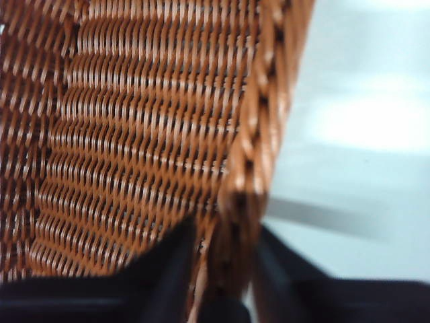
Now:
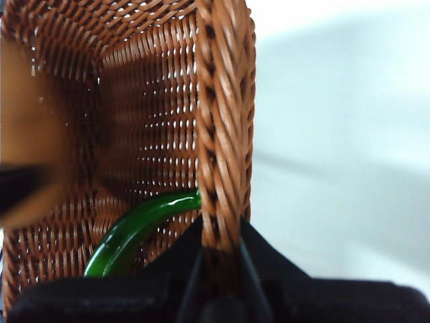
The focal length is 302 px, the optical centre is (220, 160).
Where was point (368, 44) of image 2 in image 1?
out of view
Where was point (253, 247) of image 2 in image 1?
on the gripper
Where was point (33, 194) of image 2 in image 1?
out of view
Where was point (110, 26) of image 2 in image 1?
out of view
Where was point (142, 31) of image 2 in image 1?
out of view
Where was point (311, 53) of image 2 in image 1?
out of view
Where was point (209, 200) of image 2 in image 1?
moved
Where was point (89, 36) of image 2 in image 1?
out of view
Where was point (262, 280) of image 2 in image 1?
on the gripper
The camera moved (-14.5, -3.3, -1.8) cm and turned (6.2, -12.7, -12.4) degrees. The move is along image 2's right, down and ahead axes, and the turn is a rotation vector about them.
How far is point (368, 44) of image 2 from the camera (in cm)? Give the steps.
Same point in image 1: out of view, so can't triangulate
Depth ≈ 26.1 cm
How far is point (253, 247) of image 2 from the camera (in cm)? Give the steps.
Same point in image 1: it moves with the camera, so can't triangulate
Depth ≈ 9.6 cm
